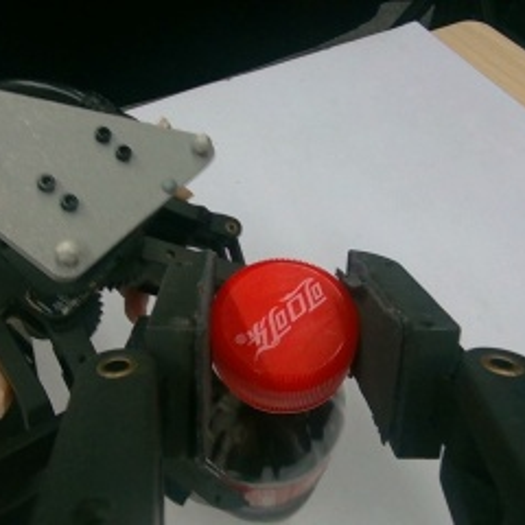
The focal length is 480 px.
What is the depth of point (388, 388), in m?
0.080
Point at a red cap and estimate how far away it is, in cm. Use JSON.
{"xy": [283, 333], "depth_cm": 8.9}
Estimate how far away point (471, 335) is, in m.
0.319
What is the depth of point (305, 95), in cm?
47.7
